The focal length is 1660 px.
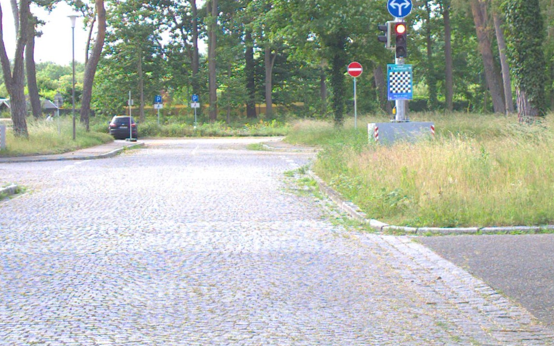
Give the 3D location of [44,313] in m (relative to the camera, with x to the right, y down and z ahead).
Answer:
(-1.69, 1.02, 12.03)

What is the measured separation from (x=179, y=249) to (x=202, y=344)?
22.6 feet

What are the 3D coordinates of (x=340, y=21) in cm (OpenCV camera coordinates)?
(256, -605, 6676)

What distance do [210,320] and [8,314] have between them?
5.02 ft

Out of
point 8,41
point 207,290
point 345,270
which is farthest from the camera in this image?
point 8,41

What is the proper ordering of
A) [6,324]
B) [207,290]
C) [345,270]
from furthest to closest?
[345,270] > [207,290] > [6,324]

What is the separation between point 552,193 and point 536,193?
8.1 inches

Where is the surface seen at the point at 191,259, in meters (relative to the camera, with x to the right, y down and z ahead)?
(-0.84, 0.85, 16.27)

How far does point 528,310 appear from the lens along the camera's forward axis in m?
12.8

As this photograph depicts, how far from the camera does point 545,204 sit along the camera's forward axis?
21.2 meters

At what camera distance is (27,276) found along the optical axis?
1490 cm

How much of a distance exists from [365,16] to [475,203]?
46309 mm

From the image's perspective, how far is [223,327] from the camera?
37.3ft

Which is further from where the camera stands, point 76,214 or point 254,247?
point 76,214

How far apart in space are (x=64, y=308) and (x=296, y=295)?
2062 mm

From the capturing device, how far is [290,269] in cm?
1543

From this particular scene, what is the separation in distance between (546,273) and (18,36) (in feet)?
165

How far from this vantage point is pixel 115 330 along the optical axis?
11225 millimetres

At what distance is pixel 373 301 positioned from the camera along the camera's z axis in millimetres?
13156

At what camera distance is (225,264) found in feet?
51.8

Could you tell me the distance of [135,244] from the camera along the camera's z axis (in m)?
18.1

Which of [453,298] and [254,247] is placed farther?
[254,247]

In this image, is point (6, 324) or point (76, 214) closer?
point (6, 324)
